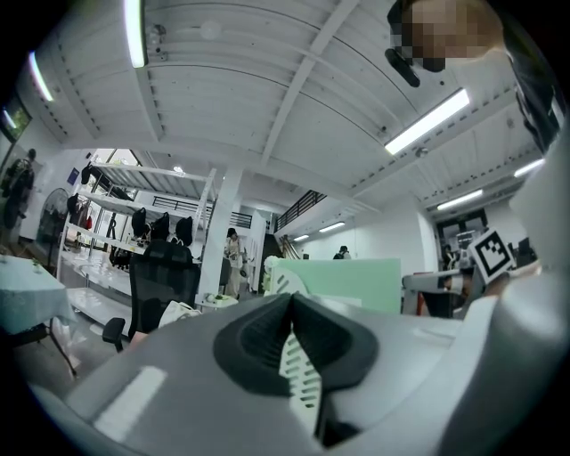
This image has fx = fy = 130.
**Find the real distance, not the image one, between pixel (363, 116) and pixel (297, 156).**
3.8 ft

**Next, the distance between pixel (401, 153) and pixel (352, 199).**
4.3 ft

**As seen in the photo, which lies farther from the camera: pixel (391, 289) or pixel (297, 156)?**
pixel (297, 156)

